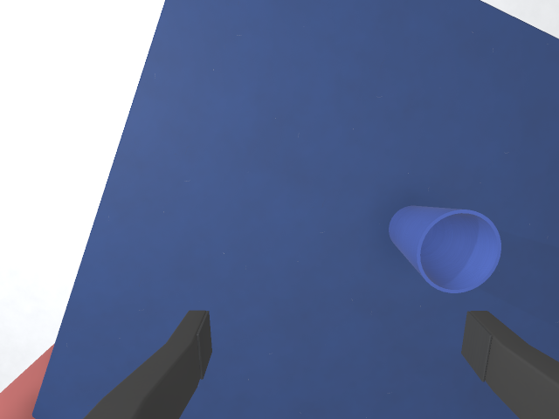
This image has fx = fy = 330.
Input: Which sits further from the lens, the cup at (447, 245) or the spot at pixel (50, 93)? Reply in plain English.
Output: Farther: the spot at pixel (50, 93)
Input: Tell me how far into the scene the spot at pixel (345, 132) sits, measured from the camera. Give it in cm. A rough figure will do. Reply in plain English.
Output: Estimated at 35 cm.
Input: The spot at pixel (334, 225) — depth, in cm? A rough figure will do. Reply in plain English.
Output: Roughly 36 cm from the viewpoint.
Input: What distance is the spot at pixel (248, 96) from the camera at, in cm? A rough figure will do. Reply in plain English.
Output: The spot at pixel (248, 96) sits about 34 cm away.
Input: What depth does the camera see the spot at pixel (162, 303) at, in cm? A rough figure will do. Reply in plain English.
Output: It's 37 cm away.
